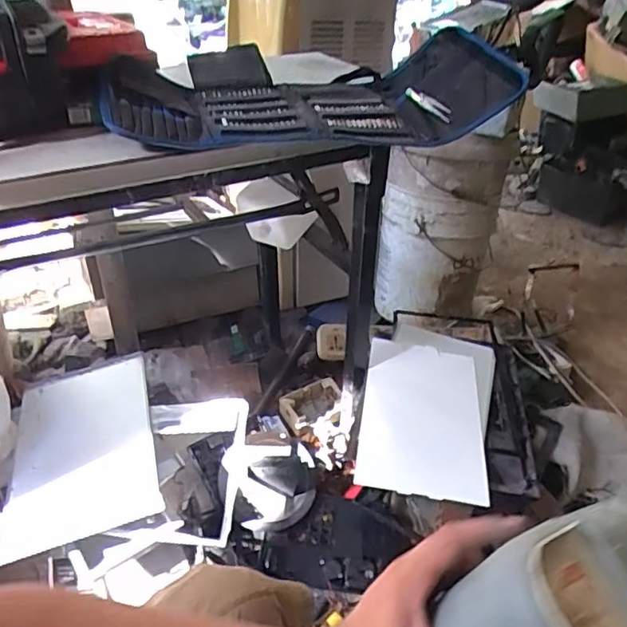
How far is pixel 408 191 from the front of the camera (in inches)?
53.89

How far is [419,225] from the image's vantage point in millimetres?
1365

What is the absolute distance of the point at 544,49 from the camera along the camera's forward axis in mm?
1842

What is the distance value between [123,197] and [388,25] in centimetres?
91.8

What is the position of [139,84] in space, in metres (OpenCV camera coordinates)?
(-0.217, -0.285, 0.716)

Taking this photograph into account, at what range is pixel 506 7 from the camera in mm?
1924

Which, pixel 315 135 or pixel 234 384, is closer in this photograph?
pixel 315 135

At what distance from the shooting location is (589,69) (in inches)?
99.35

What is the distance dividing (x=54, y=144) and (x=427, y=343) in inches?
30.84

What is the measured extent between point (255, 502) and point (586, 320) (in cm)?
113.4

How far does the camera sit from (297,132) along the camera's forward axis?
67.5cm

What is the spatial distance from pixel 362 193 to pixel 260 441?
1.513 feet

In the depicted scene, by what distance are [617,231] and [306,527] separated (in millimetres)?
1772

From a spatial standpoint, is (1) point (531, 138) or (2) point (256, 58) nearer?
(2) point (256, 58)

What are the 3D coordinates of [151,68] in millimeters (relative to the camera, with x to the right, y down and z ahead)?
(-197, -299, 702)

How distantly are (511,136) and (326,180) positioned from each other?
24.16 inches

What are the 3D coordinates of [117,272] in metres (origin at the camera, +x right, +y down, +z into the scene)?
(-0.390, -0.082, 1.149)

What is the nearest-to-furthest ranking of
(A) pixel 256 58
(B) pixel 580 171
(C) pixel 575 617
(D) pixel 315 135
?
(C) pixel 575 617
(D) pixel 315 135
(A) pixel 256 58
(B) pixel 580 171

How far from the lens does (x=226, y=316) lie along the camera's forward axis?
1.534m

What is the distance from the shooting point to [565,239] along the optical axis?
209.0 centimetres

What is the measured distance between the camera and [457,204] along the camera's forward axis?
1329 millimetres

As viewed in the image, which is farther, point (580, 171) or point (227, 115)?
point (580, 171)

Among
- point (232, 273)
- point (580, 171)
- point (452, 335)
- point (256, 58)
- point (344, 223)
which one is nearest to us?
point (256, 58)
